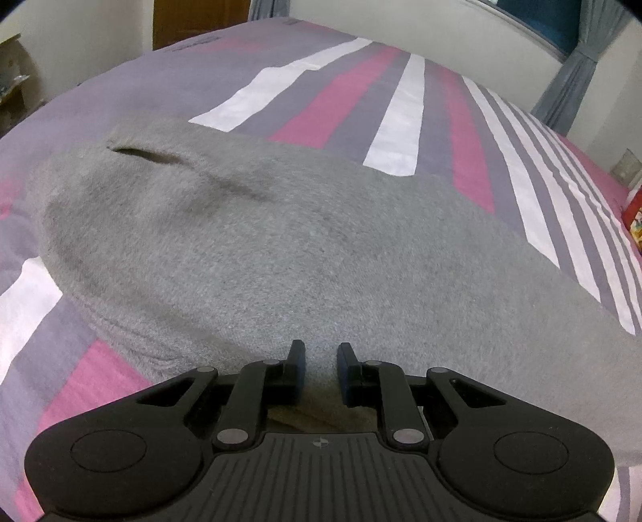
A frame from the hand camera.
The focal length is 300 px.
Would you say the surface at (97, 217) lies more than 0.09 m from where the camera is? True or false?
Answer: True
